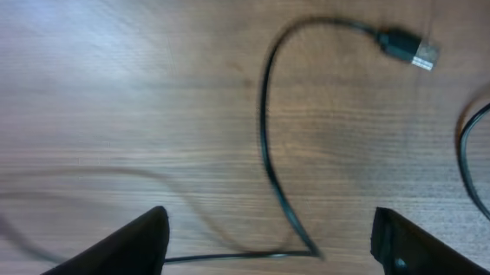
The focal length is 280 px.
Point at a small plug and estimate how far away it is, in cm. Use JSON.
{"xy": [403, 45], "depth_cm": 15.6}
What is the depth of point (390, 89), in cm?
16.6
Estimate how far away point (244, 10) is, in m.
0.159
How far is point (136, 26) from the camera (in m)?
0.166
